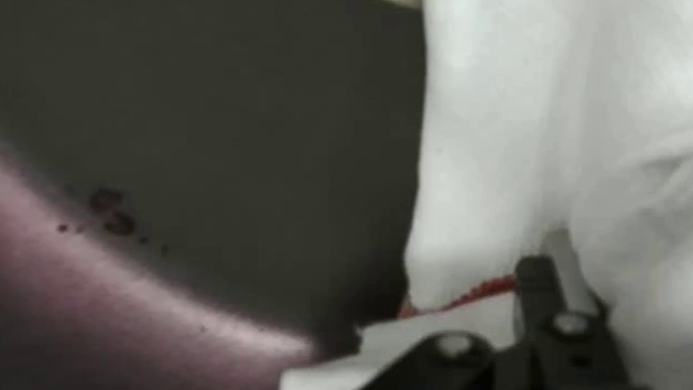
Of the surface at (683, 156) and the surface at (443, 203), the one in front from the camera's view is the surface at (683, 156).
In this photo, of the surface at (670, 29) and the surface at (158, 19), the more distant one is the surface at (158, 19).
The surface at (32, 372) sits 187 mm from the camera.
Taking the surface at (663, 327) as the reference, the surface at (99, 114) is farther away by 66 mm.
